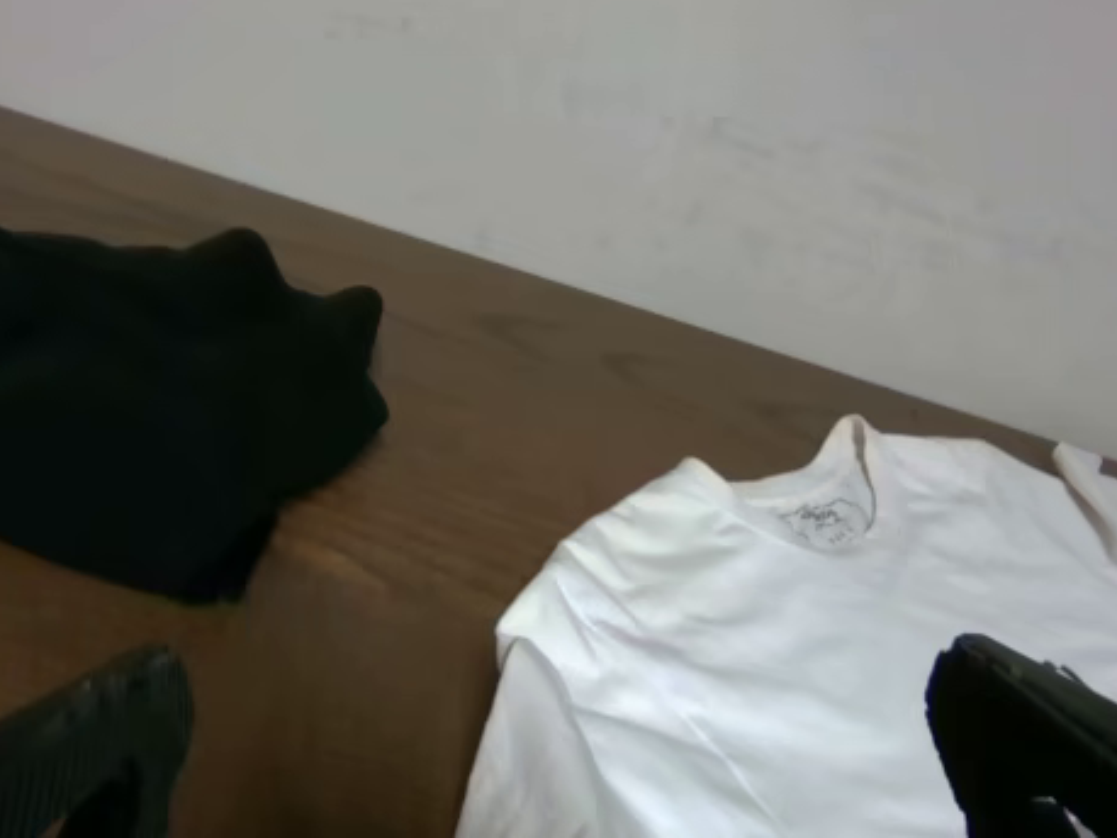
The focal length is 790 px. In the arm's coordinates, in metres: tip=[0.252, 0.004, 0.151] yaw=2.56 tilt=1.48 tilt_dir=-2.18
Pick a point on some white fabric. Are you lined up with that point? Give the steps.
White fabric: at (728, 629)
Where the gripper would land if lowered vertically: below the picture
Gap right in the picture ≈ 0.131 m
Gap up in the picture ≈ 0.182 m
Picture right, in the arm's axes = (cos(yaw), sin(yaw)) = (cos(2.56), sin(2.56)) = (-0.836, 0.549)
Picture up, in the arm's axes = (-sin(yaw), cos(yaw)) = (-0.549, -0.836)
Move = gap right × picture right + gap up × picture up = 0.131 × (-0.836, 0.549) + 0.182 × (-0.549, -0.836) = (-0.209, -0.080) m
New position = tip + move = (0.252, 0.004) + (-0.209, -0.080) = (0.043, -0.076) m
Distance to move = √((-0.209)² + (-0.080)²) = 0.224 m
Lined up (within 0.02 m)? 0.224 ≥ 0.02, so no
